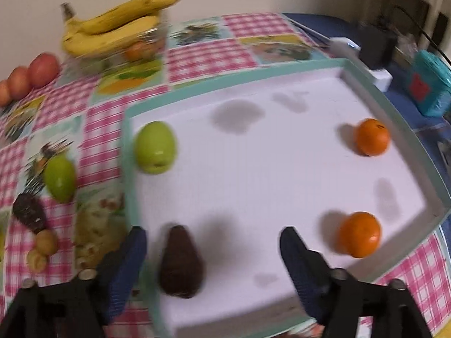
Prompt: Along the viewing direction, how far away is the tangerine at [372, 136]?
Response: 17.0 centimetres

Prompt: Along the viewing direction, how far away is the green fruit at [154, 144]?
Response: 18.0 centimetres

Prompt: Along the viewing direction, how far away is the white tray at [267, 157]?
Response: 20.3 centimetres

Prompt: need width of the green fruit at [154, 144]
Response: 3.7 centimetres

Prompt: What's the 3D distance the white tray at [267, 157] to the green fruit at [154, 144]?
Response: 10.2 centimetres

